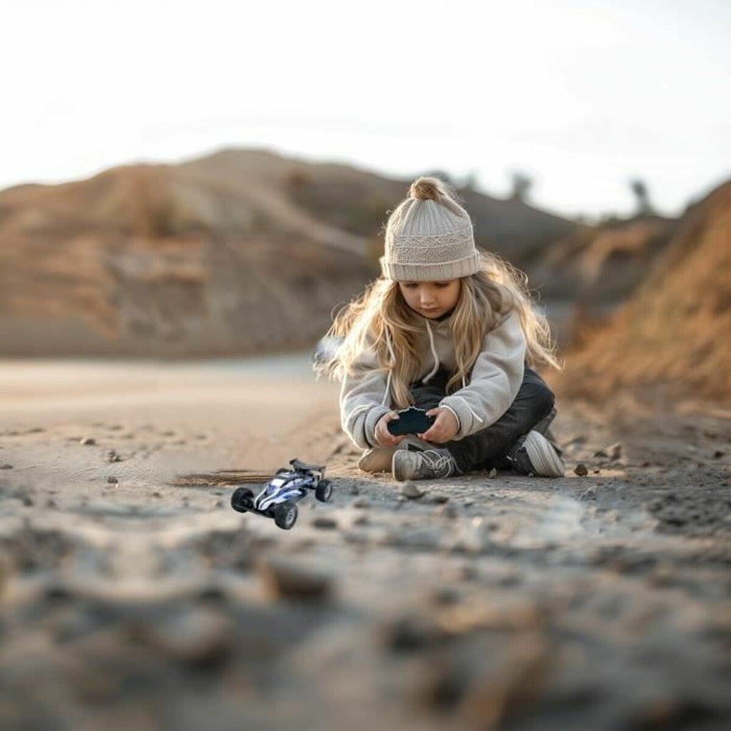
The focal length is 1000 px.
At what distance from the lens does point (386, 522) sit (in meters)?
2.53

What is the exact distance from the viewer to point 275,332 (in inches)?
732

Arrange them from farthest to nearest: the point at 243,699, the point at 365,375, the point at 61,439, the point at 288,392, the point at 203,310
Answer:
the point at 203,310
the point at 288,392
the point at 61,439
the point at 365,375
the point at 243,699

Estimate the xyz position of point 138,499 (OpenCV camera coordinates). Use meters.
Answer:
(-0.66, 0.39, 2.88)

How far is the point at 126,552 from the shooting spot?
2064 millimetres

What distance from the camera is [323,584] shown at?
1.81 m

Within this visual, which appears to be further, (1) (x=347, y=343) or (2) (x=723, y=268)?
(2) (x=723, y=268)

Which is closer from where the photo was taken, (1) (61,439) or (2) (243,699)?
(2) (243,699)

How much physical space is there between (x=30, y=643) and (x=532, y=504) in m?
1.61

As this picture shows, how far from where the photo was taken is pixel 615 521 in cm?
259

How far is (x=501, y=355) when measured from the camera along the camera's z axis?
12.3 feet

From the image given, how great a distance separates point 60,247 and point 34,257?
0.79 metres

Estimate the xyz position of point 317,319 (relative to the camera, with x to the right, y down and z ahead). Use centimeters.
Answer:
(-96, -92, 1991)

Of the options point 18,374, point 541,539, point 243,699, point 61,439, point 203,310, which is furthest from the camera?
point 203,310

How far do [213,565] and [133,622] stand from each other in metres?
0.36

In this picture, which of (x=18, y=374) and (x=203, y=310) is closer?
(x=18, y=374)

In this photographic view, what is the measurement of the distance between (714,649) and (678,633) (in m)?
0.07

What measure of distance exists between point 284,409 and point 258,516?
165 inches

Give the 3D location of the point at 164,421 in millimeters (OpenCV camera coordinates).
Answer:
(-1169, 326, 5801)

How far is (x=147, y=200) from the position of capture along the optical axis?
2170cm

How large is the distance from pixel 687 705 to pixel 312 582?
67 cm

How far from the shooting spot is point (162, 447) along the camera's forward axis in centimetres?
462

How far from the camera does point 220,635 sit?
1613 millimetres
